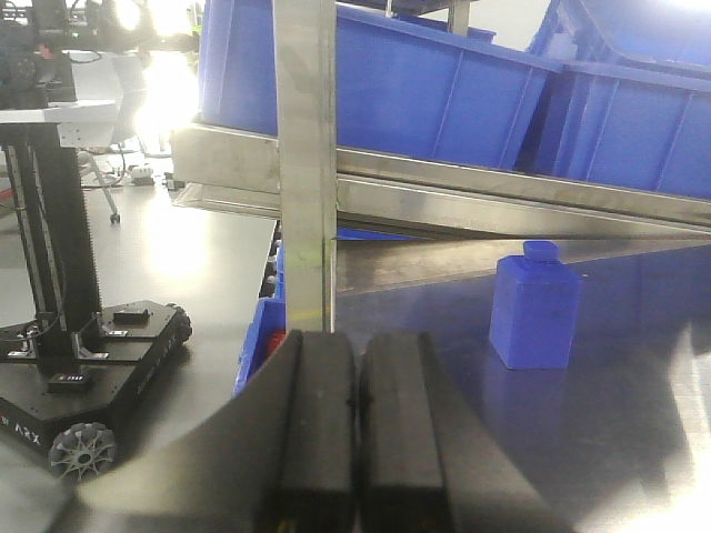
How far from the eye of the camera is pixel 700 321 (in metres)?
0.47

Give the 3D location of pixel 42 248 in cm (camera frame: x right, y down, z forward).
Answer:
(-74.9, 1.6, 137.9)

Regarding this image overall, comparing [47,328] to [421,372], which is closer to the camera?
[421,372]

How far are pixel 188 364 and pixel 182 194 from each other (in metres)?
1.24

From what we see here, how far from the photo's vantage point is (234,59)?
2.187ft

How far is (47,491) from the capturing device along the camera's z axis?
1286 millimetres

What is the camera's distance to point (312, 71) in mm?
581

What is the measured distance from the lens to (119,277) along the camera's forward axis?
249.4 cm

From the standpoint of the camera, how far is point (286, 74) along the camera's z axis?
22.88 inches

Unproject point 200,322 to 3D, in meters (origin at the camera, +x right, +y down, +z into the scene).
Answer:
(-0.535, 0.305, 2.072)

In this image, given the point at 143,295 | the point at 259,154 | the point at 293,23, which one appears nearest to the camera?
the point at 293,23

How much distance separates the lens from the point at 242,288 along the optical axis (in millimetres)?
2373

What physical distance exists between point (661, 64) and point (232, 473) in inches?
30.72

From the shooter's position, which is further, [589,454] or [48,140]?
[48,140]

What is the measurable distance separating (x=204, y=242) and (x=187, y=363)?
1201 millimetres

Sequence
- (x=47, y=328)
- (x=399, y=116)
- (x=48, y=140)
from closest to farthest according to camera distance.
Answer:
(x=399, y=116), (x=48, y=140), (x=47, y=328)

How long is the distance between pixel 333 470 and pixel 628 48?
109.1 cm

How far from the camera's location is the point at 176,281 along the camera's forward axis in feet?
7.99

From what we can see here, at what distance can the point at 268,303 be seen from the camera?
111.9 cm

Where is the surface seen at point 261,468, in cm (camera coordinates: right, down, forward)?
(-1.0, 2.8, 6.9)

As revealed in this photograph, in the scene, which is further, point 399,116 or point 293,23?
point 399,116

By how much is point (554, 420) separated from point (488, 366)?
2.49 inches

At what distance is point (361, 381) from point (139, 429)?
1585mm
